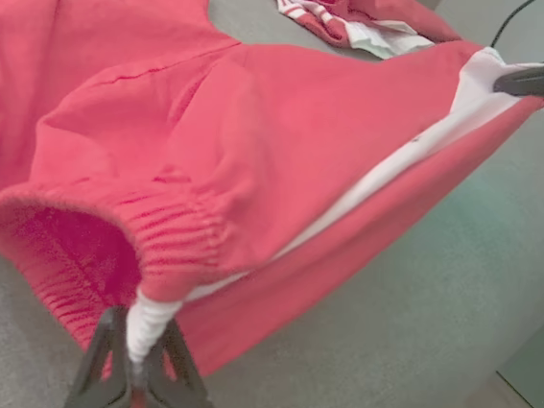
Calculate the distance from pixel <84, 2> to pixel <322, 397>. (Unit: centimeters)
22.1 centimeters
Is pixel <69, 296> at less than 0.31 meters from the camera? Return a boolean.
true
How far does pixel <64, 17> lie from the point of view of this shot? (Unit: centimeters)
22.5 centimeters
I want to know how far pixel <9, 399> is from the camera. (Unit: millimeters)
125 millimeters
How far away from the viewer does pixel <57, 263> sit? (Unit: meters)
0.134 meters
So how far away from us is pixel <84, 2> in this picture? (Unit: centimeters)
23.8 centimeters
